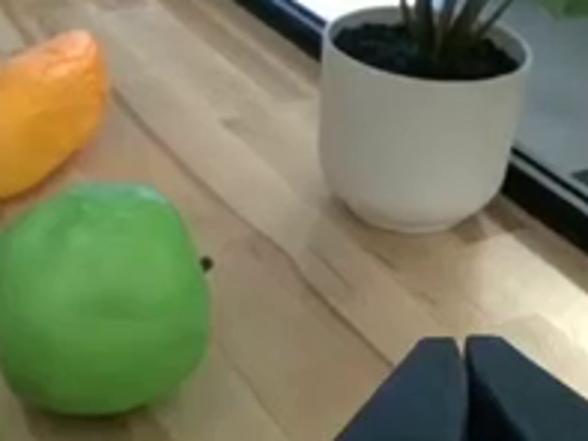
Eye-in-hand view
Depth of the surface at column 210, row 96 from the viewer in inches?
22.6
Give the depth of the surface at column 553, row 96 relative to the camera. Give it in inches.
108.4
Relative to the camera, is the surface at column 147, row 424 farther off than the surface at column 473, row 102? Yes or no?
no
How much extra distance from the camera does the surface at column 407, row 299 have compared with the surface at column 64, row 379 in inches?
4.1
Find the distance between the surface at column 368, row 99 and the camera. Give it in inches.
16.4
I'd like to know the distance between the surface at column 64, row 379 and the surface at column 368, row 99. Give it in inches.
7.1
